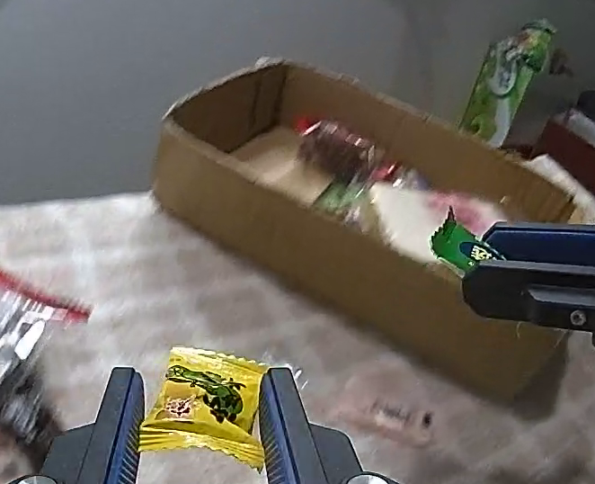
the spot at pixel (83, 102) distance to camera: 678 millimeters
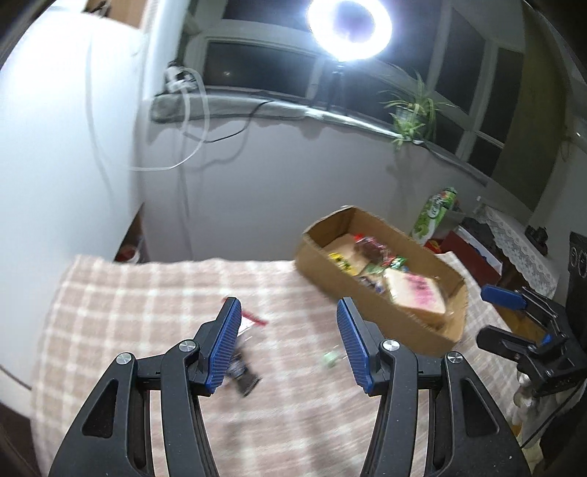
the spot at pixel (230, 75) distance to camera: 1001 millimeters
